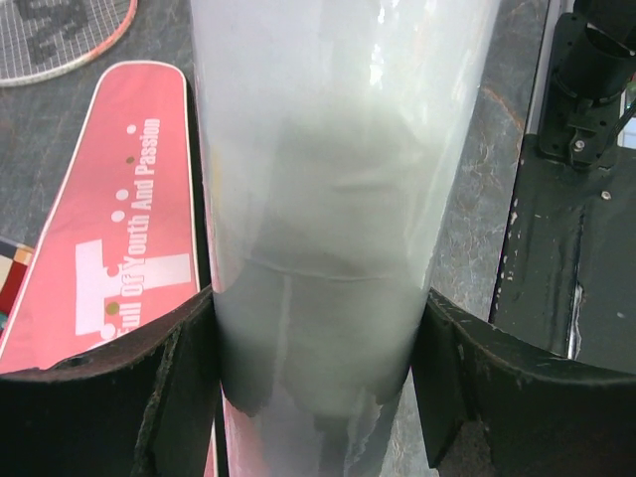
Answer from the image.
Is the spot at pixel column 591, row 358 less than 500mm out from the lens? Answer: yes
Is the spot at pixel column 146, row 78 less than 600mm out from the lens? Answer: yes
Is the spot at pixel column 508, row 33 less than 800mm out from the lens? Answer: yes
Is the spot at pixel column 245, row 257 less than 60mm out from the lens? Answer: no
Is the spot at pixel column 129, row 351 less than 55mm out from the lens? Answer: no
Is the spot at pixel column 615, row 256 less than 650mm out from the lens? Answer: yes
